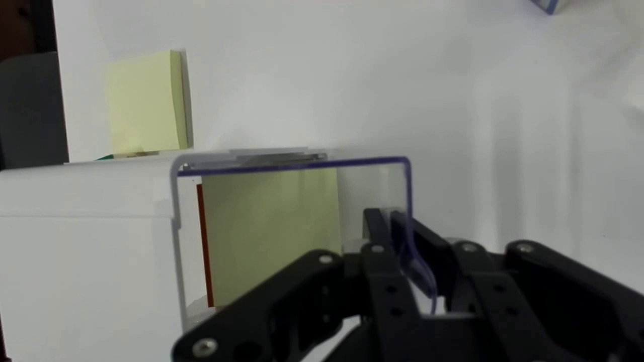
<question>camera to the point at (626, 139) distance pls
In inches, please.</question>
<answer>~7.0 inches</answer>
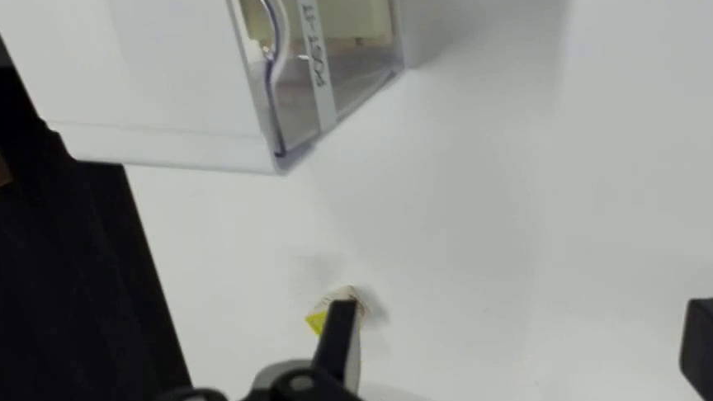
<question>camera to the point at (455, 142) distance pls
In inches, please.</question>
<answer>~13.5 inches</answer>
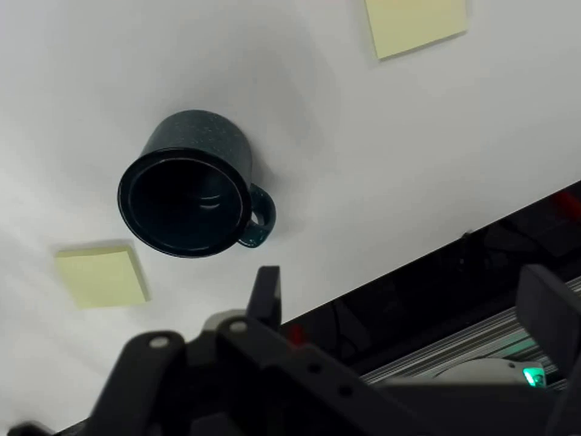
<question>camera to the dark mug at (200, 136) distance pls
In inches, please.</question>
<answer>~13.6 inches</answer>
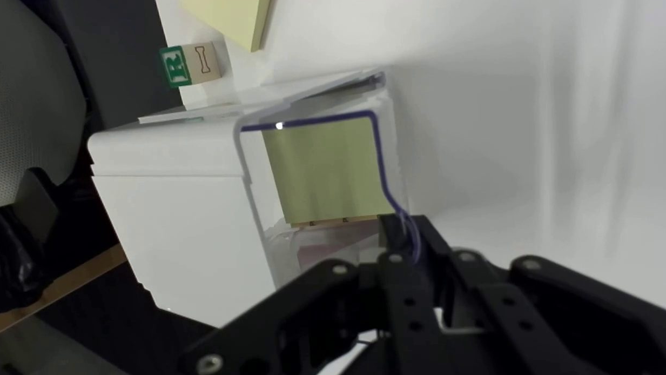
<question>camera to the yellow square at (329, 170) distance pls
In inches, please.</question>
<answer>~8.8 inches</answer>
